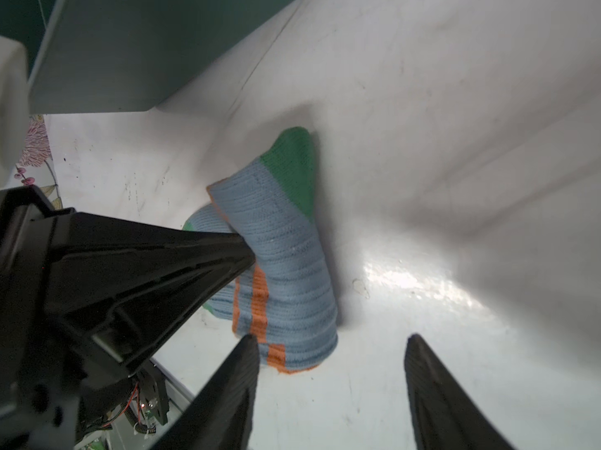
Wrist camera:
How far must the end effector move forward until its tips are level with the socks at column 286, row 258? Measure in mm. 41
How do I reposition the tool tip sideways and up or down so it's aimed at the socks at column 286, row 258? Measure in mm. left: 18, up: 4
